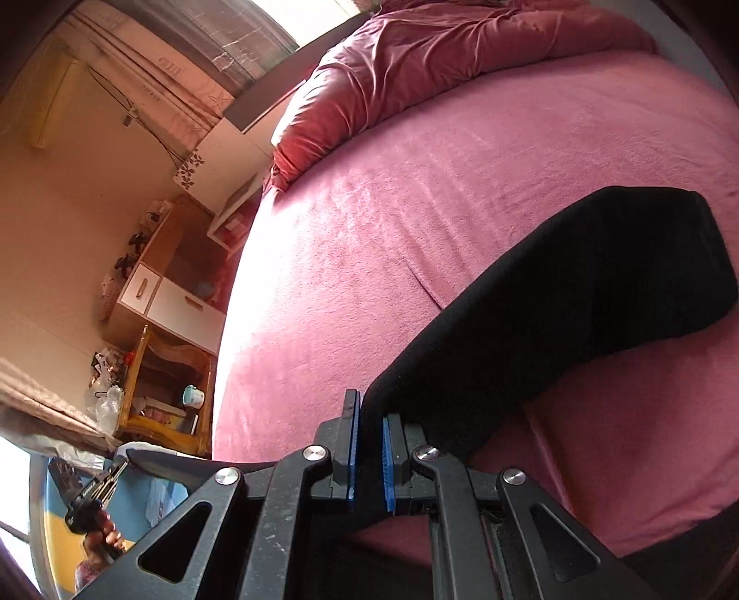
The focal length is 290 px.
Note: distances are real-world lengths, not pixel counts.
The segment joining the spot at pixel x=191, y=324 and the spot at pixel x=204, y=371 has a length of 0.27 m.
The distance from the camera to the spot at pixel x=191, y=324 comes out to 1.37 m.
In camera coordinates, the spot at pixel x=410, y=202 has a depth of 0.44 m.
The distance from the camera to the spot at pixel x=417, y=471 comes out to 0.07 m.
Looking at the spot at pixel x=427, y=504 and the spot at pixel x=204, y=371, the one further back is the spot at pixel x=204, y=371.
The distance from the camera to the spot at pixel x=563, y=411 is 0.19 m.
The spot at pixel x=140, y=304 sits 1.11 m from the camera.
